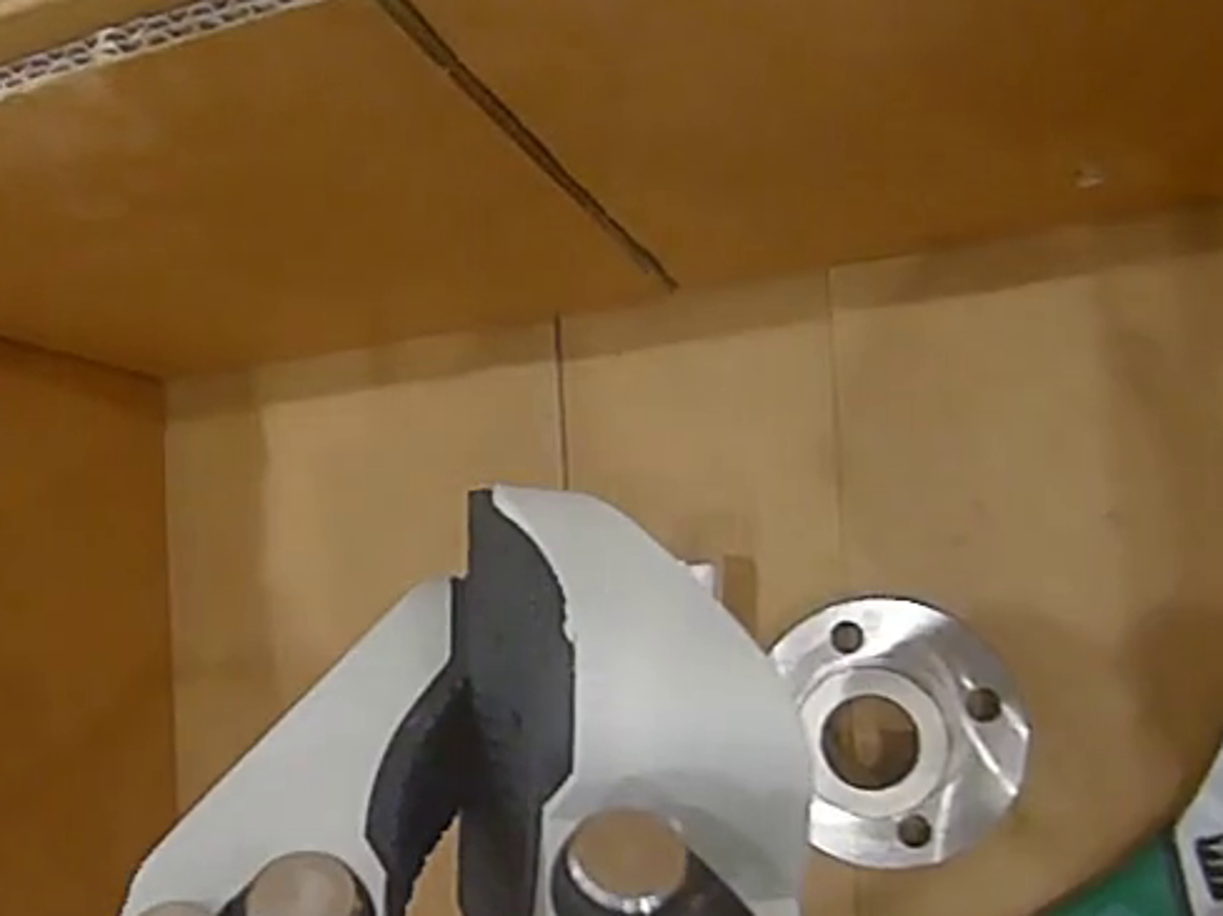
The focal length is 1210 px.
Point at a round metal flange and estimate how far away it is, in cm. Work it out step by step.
Pixel: (909, 709)
Edge pixels: (880, 596), (937, 862)
Apparent size = √((937 − 880)² + (862 − 596)²) = 272 px
Actual size ≈ 5.6 cm
Depth = focal length × actual size / apparent size = 1210 × 5.6 / 272 = 24.9 cm
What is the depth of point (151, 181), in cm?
19.5
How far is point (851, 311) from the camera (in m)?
0.264
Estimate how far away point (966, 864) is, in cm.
25.3
